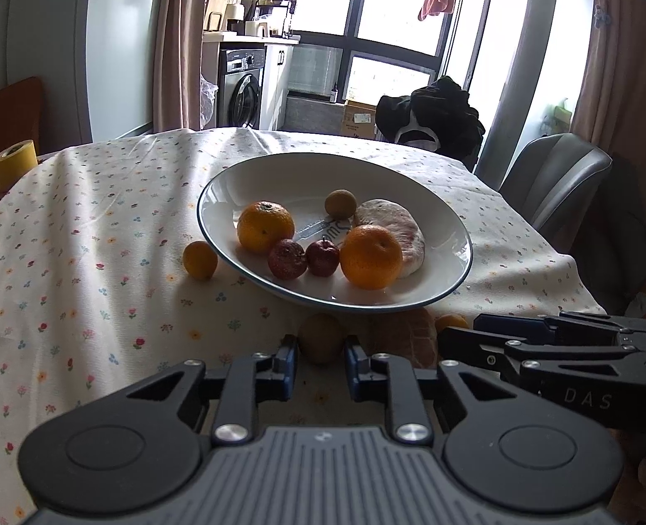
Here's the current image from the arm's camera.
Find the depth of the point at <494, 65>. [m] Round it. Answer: 1.24
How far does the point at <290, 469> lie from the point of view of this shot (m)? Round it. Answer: 0.05
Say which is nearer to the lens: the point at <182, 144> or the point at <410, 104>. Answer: point at <182, 144>
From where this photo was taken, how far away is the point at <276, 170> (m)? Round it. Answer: 0.28
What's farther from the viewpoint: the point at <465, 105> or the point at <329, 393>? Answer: point at <465, 105>
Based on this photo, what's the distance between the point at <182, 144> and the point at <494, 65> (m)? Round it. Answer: 1.69
